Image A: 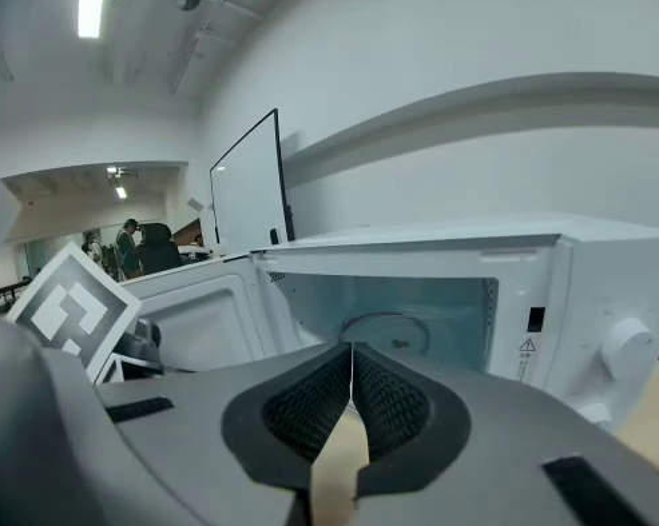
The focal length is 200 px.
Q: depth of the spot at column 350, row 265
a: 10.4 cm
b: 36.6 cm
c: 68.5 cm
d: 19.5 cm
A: d
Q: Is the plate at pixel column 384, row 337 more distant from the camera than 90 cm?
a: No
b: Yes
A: a
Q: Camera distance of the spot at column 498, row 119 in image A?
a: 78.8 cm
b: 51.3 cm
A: b
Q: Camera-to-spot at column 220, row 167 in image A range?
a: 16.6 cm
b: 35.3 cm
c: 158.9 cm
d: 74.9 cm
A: c
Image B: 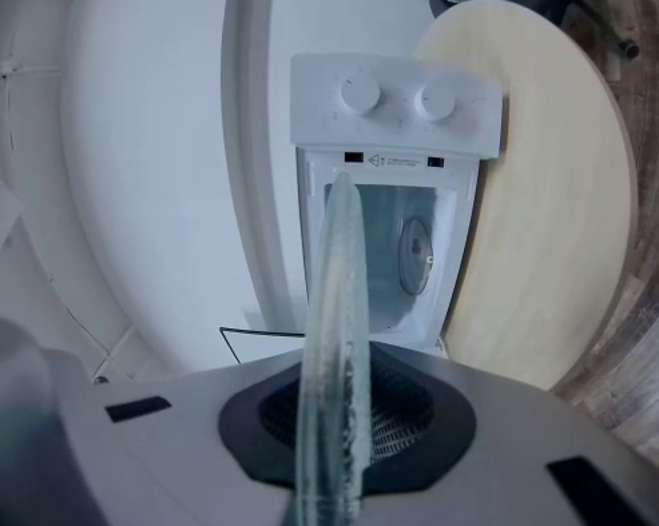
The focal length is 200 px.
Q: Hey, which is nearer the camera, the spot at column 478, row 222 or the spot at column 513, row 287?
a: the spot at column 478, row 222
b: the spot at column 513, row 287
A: b
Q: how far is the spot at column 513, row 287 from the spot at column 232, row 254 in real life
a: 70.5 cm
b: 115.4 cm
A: b
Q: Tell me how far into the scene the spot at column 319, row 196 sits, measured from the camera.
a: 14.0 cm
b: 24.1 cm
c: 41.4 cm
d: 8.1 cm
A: b
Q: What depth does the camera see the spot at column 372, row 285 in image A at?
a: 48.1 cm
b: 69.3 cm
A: a
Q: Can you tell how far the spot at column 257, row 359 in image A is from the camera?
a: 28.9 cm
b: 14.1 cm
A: a
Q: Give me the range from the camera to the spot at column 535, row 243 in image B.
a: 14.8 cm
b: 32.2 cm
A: a
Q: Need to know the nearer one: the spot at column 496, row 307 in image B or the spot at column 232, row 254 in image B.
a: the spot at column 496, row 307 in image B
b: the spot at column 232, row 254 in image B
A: a
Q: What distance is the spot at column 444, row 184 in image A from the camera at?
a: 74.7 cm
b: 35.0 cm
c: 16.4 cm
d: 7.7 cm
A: a
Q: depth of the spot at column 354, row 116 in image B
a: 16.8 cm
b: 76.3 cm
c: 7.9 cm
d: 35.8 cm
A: a
